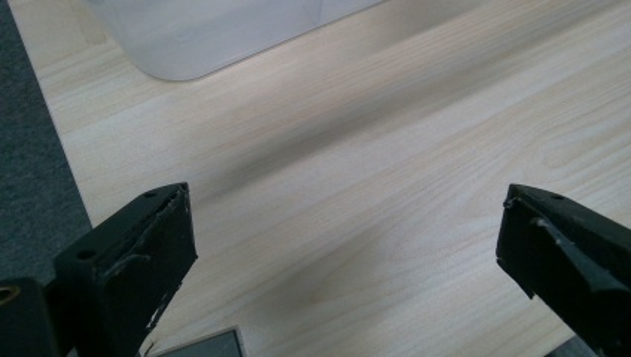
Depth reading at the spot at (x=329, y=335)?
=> I'd estimate 14.0 cm.
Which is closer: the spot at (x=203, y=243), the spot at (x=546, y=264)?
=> The spot at (x=546, y=264) is closer to the camera.
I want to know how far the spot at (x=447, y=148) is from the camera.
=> It's about 16.3 cm away.
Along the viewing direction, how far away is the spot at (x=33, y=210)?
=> Depth: 71.4 cm.
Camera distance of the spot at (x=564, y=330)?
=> Its depth is about 14.7 cm.
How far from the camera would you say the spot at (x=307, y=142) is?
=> Looks like 15.8 cm.
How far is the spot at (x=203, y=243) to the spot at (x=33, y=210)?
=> Roughly 81.3 cm.
